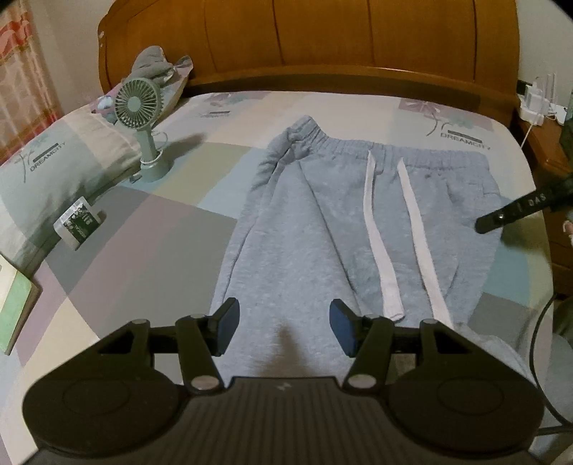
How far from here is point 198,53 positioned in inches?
27.91

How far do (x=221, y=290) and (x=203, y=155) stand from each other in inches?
13.09

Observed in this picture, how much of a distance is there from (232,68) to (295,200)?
64.5 cm

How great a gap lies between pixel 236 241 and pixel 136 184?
32.4 cm

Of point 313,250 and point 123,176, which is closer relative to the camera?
point 313,250

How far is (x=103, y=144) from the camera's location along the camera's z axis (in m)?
0.471

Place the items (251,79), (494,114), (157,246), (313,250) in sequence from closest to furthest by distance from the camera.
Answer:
(313,250), (157,246), (494,114), (251,79)

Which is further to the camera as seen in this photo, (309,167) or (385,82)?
(385,82)

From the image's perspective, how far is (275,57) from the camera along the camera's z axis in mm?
622

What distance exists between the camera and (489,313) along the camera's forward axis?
0.693ft

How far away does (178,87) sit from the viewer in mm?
736

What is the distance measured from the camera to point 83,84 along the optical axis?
1.373 m

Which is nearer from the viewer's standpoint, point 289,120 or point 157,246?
point 157,246

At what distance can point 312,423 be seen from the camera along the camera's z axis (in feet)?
0.154

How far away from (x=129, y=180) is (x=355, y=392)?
59.0 cm

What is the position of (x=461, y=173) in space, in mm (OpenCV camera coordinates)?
(248, -96, 308)

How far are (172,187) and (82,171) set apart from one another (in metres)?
0.236

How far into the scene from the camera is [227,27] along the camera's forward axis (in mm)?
602

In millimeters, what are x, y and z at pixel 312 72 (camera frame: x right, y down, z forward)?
(73, -439, 593)

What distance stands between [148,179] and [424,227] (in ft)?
1.592

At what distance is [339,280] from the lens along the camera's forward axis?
9.46 inches

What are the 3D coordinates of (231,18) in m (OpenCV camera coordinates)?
(-0.157, -0.664, 0.577)

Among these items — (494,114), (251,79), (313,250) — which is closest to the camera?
(313,250)
